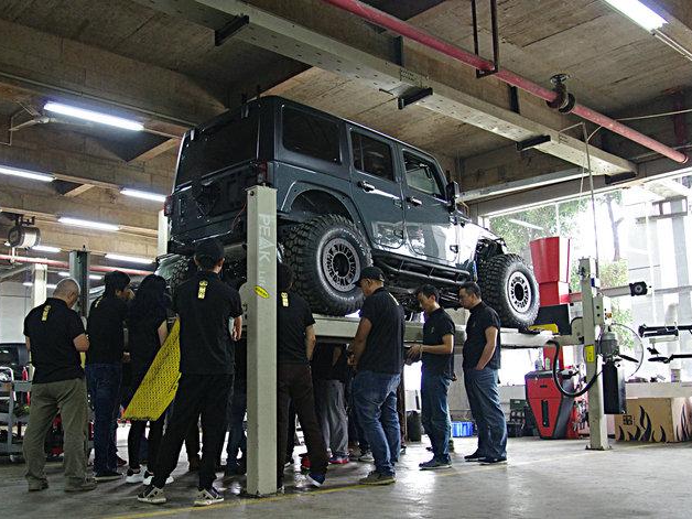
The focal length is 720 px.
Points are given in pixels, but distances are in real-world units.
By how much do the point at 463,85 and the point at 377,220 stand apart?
129 inches

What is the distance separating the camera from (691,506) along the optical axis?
4.59 metres

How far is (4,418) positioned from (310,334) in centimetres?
457

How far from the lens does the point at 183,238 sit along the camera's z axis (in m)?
6.46

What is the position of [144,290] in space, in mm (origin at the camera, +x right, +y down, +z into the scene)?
(-1676, 257, 5975)

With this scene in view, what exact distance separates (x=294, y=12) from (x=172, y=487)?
15.1 feet

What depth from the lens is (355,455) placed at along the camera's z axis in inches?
317

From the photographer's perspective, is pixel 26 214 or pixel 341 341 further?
pixel 26 214

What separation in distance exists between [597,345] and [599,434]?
3.63ft

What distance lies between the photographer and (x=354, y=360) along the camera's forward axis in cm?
594

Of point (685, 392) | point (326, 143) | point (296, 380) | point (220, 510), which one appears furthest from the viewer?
point (685, 392)

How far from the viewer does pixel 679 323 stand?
16128 millimetres

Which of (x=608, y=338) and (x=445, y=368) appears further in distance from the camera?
(x=608, y=338)

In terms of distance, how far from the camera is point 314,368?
7208 millimetres

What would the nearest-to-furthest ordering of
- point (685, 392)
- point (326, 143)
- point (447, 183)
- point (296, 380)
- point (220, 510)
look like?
point (220, 510) → point (296, 380) → point (326, 143) → point (447, 183) → point (685, 392)

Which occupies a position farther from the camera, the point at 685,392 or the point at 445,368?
the point at 685,392

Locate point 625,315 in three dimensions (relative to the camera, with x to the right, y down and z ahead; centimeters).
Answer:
(913, 184, 2360)

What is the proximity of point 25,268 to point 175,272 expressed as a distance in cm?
479

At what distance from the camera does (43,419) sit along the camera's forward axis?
5.48 metres

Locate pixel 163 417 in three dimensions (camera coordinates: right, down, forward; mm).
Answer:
(-1415, 1222, 5563)

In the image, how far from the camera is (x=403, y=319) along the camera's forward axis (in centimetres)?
615

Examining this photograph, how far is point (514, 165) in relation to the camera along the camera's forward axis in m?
13.2

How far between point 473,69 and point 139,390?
247 inches
